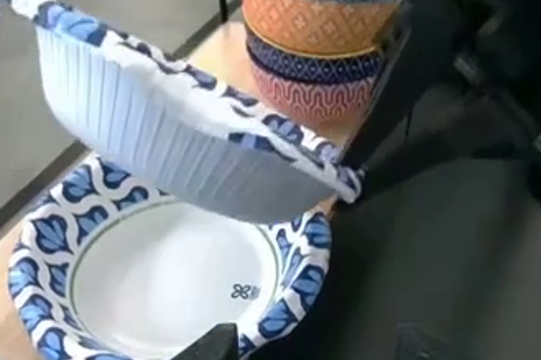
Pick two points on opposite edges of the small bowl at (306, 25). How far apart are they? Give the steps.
Actual size: about 3.5 cm
Opposite edges: (305, 55), (317, 0)
Size in pixels = sqrt((317 - 305)^2 + (55 - 0)^2) = 56 px
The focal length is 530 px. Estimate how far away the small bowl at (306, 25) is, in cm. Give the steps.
Distance = focal length * actual size / size in pixels = 530 * 3.5 / 56 = 33.1 cm
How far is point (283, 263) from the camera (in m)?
0.328
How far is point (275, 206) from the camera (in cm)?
21.3
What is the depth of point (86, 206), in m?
0.346
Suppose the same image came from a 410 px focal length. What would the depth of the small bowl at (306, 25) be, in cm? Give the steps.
Distance = focal length * actual size / size in pixels = 410 * 3.5 / 56 = 25.6 cm
